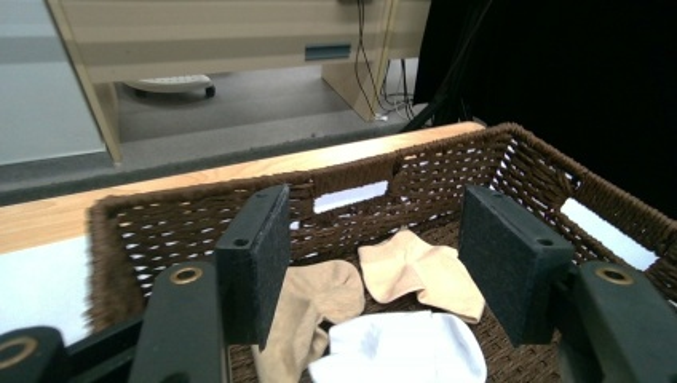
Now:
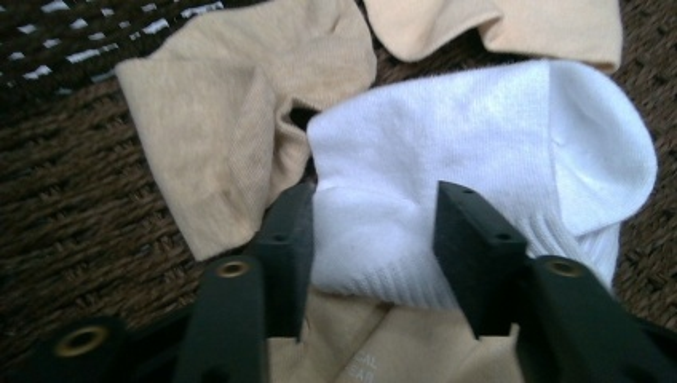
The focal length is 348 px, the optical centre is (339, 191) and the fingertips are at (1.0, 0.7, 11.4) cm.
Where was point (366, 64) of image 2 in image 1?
[359, 303]
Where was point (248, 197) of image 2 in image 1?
[297, 362]
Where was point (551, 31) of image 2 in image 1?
[449, 297]
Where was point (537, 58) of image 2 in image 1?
[441, 310]
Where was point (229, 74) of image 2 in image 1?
[295, 300]
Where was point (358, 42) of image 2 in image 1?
[356, 291]
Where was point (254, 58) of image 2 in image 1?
[306, 292]
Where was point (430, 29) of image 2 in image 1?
[392, 288]
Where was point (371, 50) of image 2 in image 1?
[362, 295]
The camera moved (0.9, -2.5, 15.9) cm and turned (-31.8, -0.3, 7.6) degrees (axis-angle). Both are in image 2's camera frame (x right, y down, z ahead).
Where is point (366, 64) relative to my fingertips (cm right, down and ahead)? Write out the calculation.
In image 1: (359, 303)
Lens distortion: small
Without the rotation = (359, 303) rotated by (31.8, 0.3, -7.6) degrees = (362, 101)
Shift in y = 101 - 64 = 37 px
Pixels from centre = 101 - 191 = -90 px
Depth = (focal length · move down - pixels from centre · move ahead) / shift = (348 · (-2.5) - (-90) · 15.9) / 37 = (-870 - (-1431)) / 37 = 561 / 37 = 15.2 cm
Right of the camera = (x - centre x) · depth / focal length = (366 - 339) · 15.2 / 348 = 1.2 cm
Down from the camera = (y - centre y) · depth / focal length = (64 - 191) · 15.2 / 348 = -5.5 cm
Offset = (right, down, depth) - fingertips = (1.2, -5.5, 15.2) - (1.0, 0.7, 11.4) = (0.2, -6.2, 3.8) cm
If I closed now, would that point be between the fingertips? no
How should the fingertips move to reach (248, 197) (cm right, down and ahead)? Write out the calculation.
In image 1: (297, 362)
Lens distortion: small
Without the rotation = (297, 362) rotated by (31.8, 0.3, -7.6) degrees = (311, 161)
Shift in x = 311 - 248 = 63 px
Pixels from centre = 311 - 339 = -28 px
Depth = (focal length · move right - pixels from centre · move ahead) / shift = (348 · 0.9 - (-28) · 15.9) / 63 = (313.2 - (-445.2)) / 63 = 758.4 / 63 = 12.0 cm
Right of the camera = (x - centre x) · depth / focal length = (248 - 339) · 12.0 / 348 = -3.1 cm
Down from the camera = (y - centre y) · depth / focal length = (197 - 191) · 12.0 / 348 = 0.2 cm
Offset = (right, down, depth) - fingertips = (-3.1, 0.2, 12.0) - (1.0, 0.7, 11.4) = (-4.1, -0.5, 0.6) cm
If I closed now, would that point be between the fingertips? maybe
